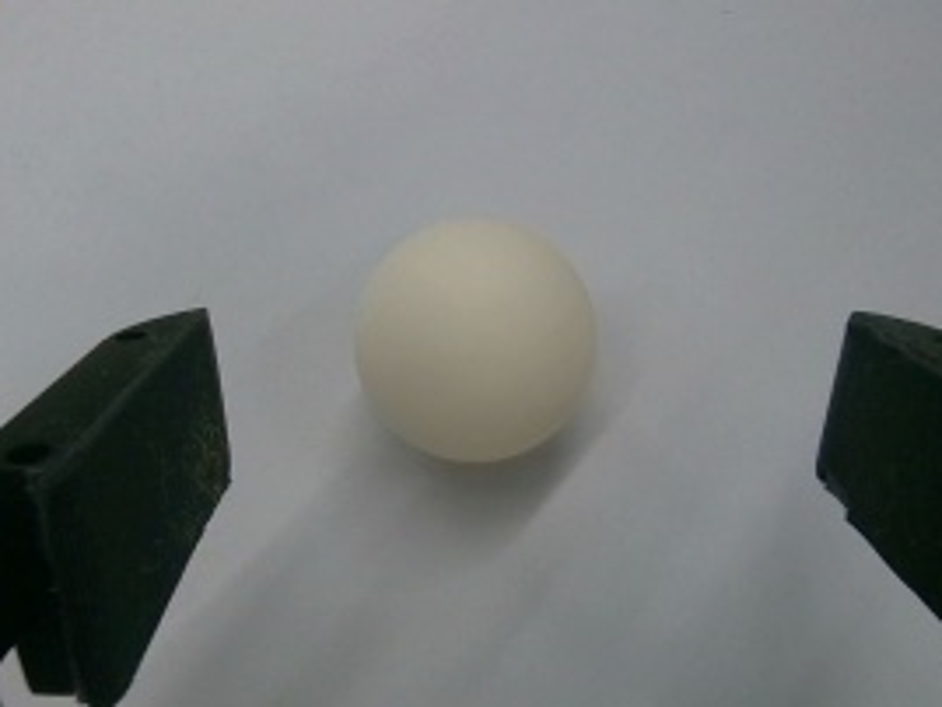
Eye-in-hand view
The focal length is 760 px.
**Question:** What would you say the width of the ball at (x=478, y=365) is? Use a full sentence.
**Answer:** For the ball at (x=478, y=365), the width is 0.038m.

